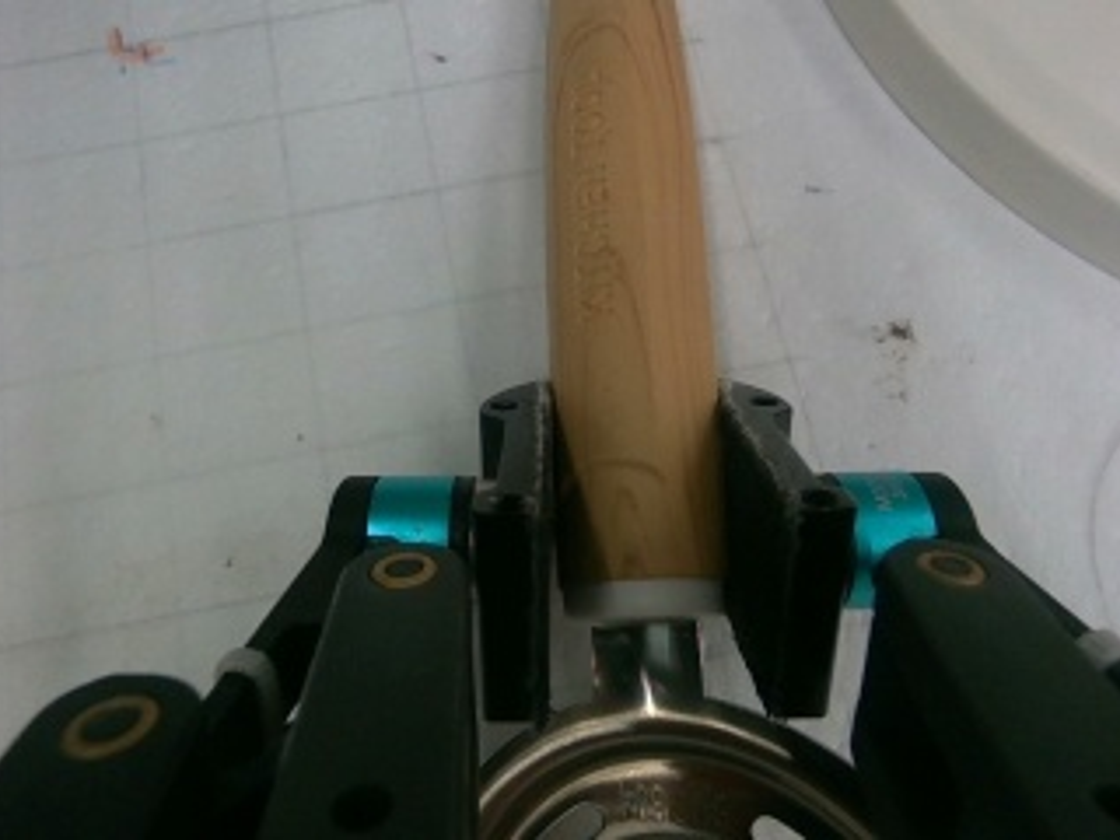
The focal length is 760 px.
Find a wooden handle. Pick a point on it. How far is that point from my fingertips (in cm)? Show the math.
Where the fingertips would meet: at (610, 463), depth ≈ 11.2 cm
Wooden handle: at (628, 271), depth ≈ 9.1 cm
Forward = object depth − fingertip depth = 9.1 − 11.2 = -2.1 cm
Right of the fingertips ≈ 0.1 cm
Down from the fingertips ≈ -2.4 cm
Total distance = √(forward² + right² + down²) = √((-2.1)² + 0.1² + (-2.4)²) = 3.2 cm
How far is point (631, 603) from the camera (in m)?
0.079
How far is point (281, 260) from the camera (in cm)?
12.1
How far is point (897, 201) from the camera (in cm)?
12.1
